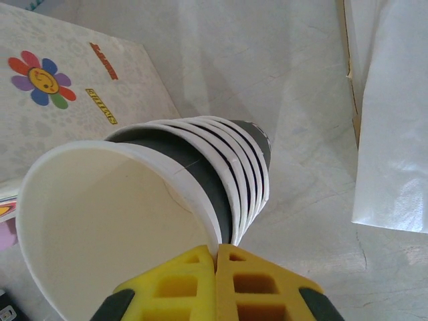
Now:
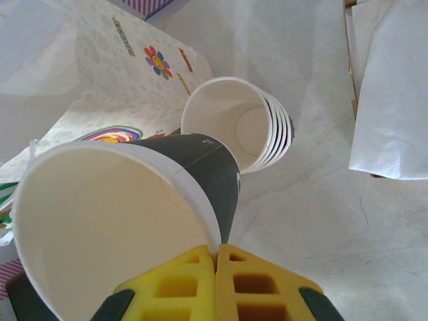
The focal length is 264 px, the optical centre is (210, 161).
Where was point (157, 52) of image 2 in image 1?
[42, 60]
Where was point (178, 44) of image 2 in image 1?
[89, 36]
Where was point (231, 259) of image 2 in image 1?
on the gripper
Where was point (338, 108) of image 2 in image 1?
[327, 117]
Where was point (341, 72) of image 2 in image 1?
[330, 66]
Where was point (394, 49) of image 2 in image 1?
[414, 36]
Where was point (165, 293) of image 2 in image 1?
on the gripper
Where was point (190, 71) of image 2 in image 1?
[114, 78]
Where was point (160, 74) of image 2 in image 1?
[49, 103]
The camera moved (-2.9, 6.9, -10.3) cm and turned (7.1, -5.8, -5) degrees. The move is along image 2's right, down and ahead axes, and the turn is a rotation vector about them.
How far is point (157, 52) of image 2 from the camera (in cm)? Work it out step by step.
Match in image 1: (42, 60)
Lens distortion: small
With the camera's turn undone = (42, 60) rotated by (-7.1, 5.8, 5) degrees = (90, 89)
Disparity in x = 90 - 157 = -67 px
Pixels from centre = 90 - 210 = -120 px
Depth = (focal length × move right - pixels from centre × move ahead) / disparity = (264 × (-2.9) - (-120) × (-10.3)) / (-67) = (-765.6 - 1236) / (-67) = -2001.6 / (-67) = 29.9 cm
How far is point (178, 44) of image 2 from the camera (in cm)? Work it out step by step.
Match in image 1: (89, 36)
Lens distortion: small
With the camera's turn undone = (89, 36) rotated by (-7.1, 5.8, 5) degrees = (134, 70)
Disparity in x = 134 - 178 = -44 px
Pixels from centre = 134 - 210 = -76 px
Depth = (focal length × move right - pixels from centre × move ahead) / disparity = (264 × (-2.9) - (-76) × (-10.3)) / (-44) = (-765.6 - 782.8) / (-44) = -1548.4 / (-44) = 35.2 cm
